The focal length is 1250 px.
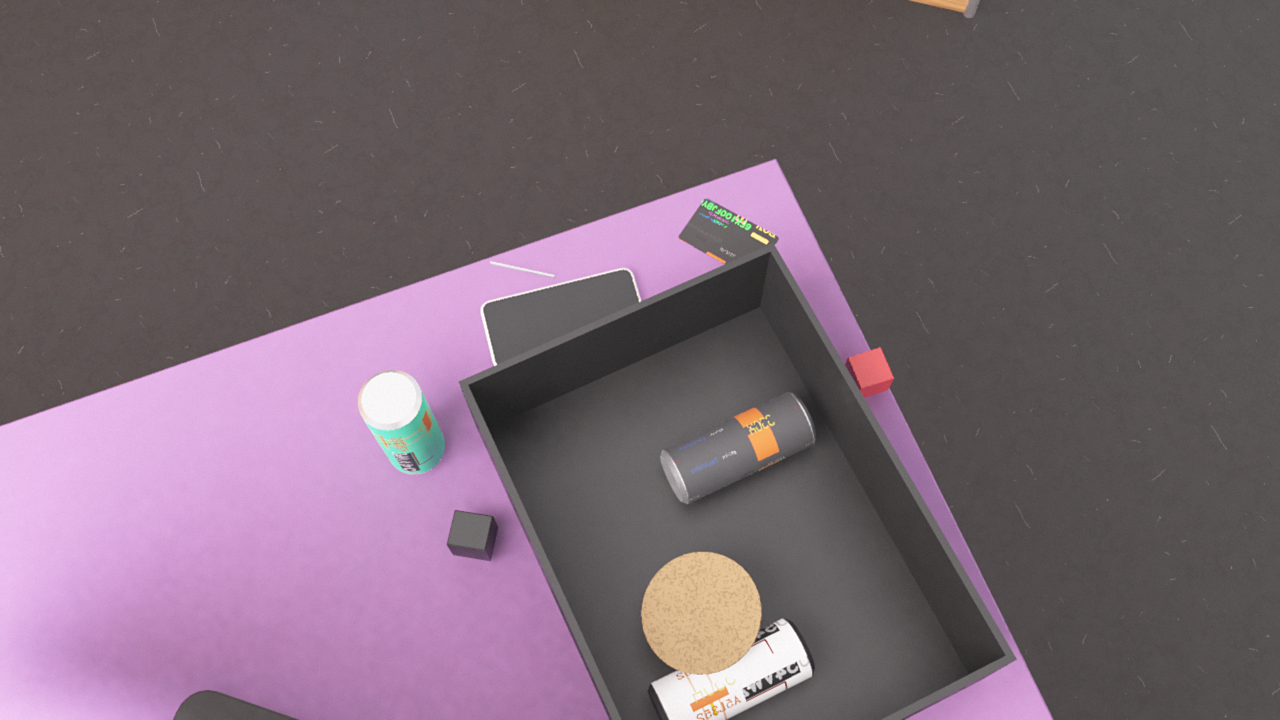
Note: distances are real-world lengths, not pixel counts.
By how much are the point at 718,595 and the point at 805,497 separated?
0.14 metres

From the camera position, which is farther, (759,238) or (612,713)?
(759,238)

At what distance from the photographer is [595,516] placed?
1.13m

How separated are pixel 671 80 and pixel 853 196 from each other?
41.5 cm

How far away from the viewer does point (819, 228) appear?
89.06 inches

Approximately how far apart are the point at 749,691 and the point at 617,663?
0.12 metres

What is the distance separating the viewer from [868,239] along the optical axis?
88.69 inches

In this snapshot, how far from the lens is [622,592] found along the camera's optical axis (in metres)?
1.10

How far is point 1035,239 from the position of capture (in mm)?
2250

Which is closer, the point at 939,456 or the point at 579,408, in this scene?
the point at 579,408

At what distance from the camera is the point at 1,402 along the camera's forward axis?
2.15m

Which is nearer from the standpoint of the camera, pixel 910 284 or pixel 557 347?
pixel 557 347

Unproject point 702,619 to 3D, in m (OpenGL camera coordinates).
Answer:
(0.052, -0.215, -1.040)

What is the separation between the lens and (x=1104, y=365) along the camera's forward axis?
2.16 meters

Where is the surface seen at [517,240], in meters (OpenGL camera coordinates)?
(-0.221, 0.215, -2.259)

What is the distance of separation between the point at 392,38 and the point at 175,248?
1.895 feet

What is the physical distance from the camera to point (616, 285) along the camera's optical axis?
1.21 metres
